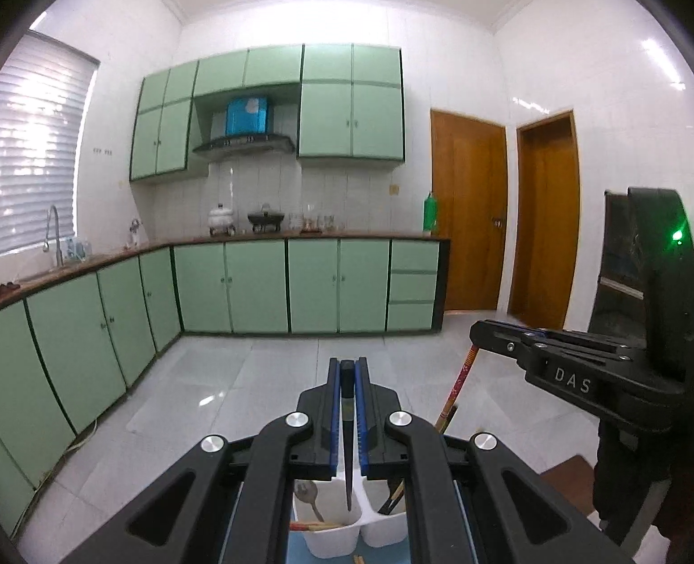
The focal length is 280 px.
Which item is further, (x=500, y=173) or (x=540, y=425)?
(x=500, y=173)

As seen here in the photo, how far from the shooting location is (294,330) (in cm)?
206.5

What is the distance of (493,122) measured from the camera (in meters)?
2.247

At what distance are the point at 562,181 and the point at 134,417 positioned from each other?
358.2cm

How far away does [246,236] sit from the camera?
74.26 inches

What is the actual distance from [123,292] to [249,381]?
94.5cm

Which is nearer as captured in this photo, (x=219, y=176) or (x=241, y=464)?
(x=241, y=464)

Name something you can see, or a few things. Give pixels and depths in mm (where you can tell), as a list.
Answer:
- metal spoon (309, 494): 244 mm
- white two-compartment utensil holder (342, 541)
- black chopstick (348, 461)

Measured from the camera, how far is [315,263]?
194.7 cm

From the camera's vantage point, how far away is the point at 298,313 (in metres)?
2.033

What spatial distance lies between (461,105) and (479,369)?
2468 millimetres

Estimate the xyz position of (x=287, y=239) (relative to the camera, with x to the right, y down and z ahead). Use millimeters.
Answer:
(-421, -303, 1892)

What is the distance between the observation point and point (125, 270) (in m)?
1.250

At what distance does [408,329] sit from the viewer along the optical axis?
211.8cm

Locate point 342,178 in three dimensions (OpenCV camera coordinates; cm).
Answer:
(-4.2, -92.2, 233.2)

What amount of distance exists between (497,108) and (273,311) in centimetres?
304.2

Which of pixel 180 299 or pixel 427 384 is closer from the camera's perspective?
pixel 427 384

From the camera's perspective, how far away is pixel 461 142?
90.39 inches
